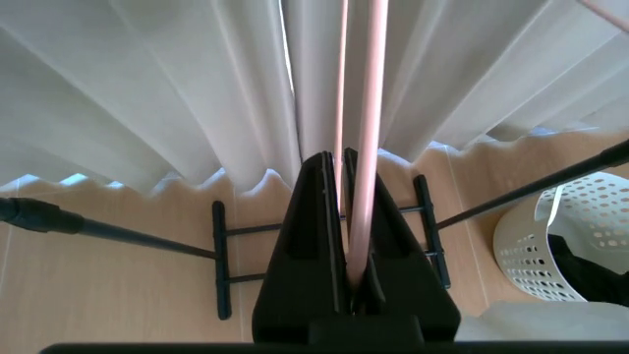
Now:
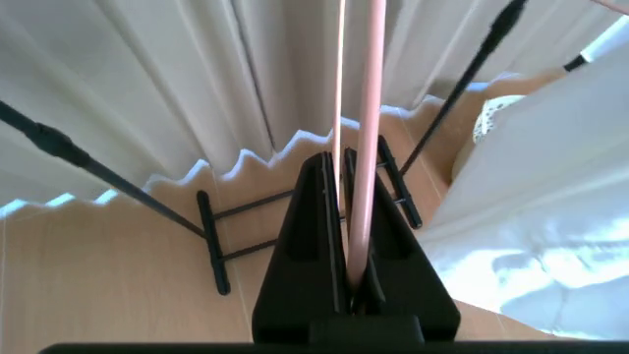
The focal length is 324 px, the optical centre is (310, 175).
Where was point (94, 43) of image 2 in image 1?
[117, 56]
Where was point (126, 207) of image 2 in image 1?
[138, 201]
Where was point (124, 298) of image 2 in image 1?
[121, 301]
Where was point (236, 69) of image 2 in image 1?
[278, 100]
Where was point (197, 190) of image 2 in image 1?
[213, 199]
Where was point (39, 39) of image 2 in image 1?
[53, 47]
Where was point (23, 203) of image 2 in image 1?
[35, 178]
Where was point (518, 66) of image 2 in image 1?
[597, 120]
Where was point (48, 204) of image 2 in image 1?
[60, 182]
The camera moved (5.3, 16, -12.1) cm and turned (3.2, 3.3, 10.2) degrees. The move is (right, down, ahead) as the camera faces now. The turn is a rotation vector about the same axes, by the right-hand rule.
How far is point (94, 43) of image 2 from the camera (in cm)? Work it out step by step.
Match in image 1: (117, 56)
Lens distortion: small
Without the rotation = (117, 56) rotated by (-3.2, -3.3, -10.2) degrees = (77, 110)
Disparity in y = 110 - 43 = 67 px
Pixels from centre = 110 - 175 = -65 px
Depth = (focal length × move down - pixels from centre × move ahead) / disparity = (324 × 16 - (-65) × (-12.1)) / 67 = (5184 - 786.5) / 67 = 4397.5 / 67 = 65.6 cm
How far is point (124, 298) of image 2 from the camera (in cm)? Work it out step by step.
Match in image 1: (121, 301)
Lens distortion: small
Without the rotation = (121, 301) rotated by (-3.2, -3.3, -10.2) degrees = (119, 363)
Disparity in y = 363 - 298 = 65 px
Pixels from centre = 363 - 175 = 188 px
Depth = (focal length × move down - pixels from centre × move ahead) / disparity = (324 × 16 - 188 × (-12.1)) / 65 = (5184 - (-2274.8)) / 65 = 7458.8 / 65 = 114.8 cm
